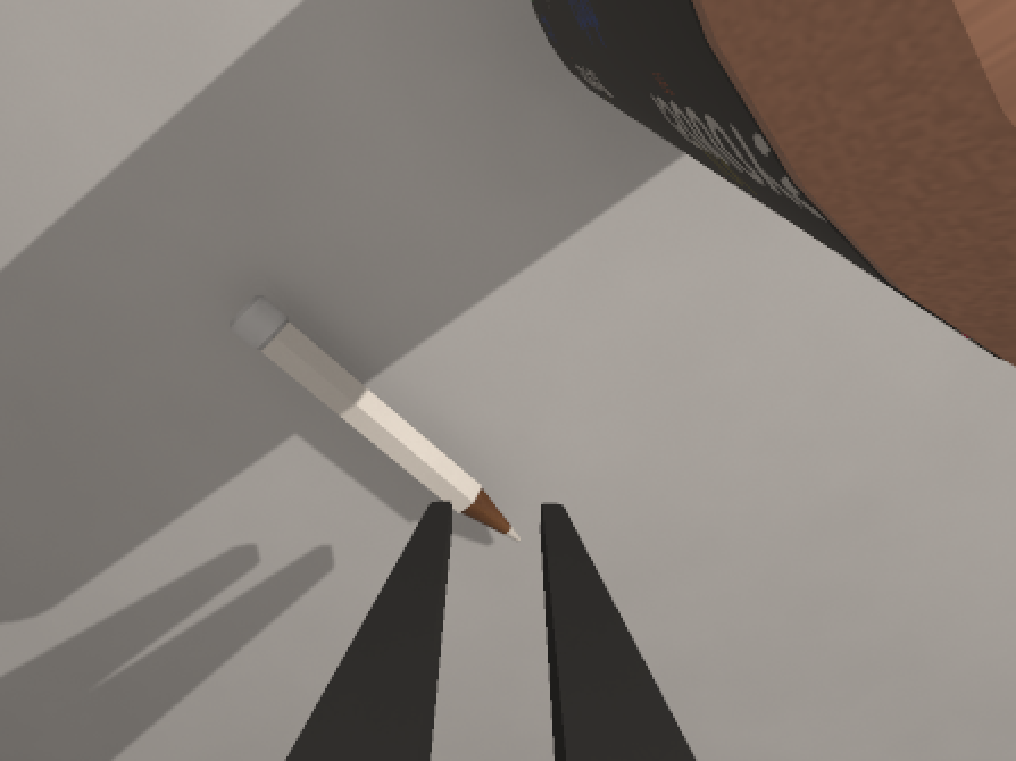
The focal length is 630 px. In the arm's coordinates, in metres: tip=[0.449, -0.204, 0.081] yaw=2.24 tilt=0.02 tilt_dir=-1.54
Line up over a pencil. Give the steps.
Pencil: pixel (364, 412)
Spot straight below the gripper: (500, 412)
Offset right in the image ≈ -0.032 m
Offset up in the image ≈ 0.005 m
Image right, in the arm's axes = (cos(yaw), sin(yaw)) = (cos(2.24), sin(2.24)) = (-0.620, 0.784)
Image up, in the arm's axes = (-sin(yaw), cos(yaw)) = (-0.784, -0.620)
Move = offset right × image right + offset up × image up = -0.032 × (-0.620, 0.784) + 0.005 × (-0.784, -0.620) = (0.016, -0.028) m
Target = tip + move = (0.449, -0.204) + (0.016, -0.028) = (0.465, -0.232) m
Length of the move = √(0.016² + (-0.028)²) = 0.032 m
Lined up before the move (within 0.02 m)? 0.032 ≥ 0.02, so no
